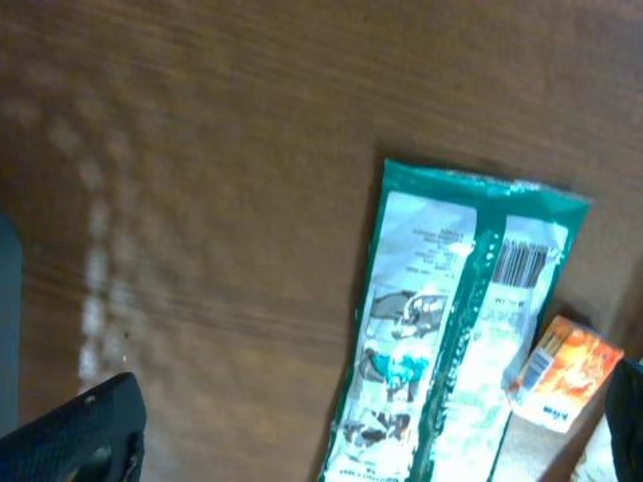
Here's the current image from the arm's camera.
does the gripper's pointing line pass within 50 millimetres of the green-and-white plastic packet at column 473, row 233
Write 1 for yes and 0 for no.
0
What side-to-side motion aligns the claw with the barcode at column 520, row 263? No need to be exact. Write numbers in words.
Right: one hundred three millimetres
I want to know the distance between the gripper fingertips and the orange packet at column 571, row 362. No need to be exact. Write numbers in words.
Two hundred fifty-one millimetres
